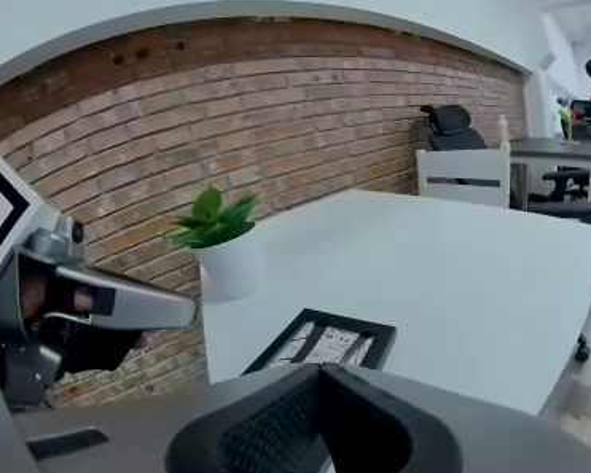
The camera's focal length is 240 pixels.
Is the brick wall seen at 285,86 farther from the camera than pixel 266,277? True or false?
True.
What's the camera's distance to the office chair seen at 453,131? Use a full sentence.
Measured from the camera, the office chair seen at 453,131 is 93.5 centimetres away.
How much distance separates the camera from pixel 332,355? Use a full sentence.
The range from the camera to pixel 332,355 is 21.3 centimetres.
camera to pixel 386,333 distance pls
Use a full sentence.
Pixel 386,333 is at a depth of 21.0 centimetres.
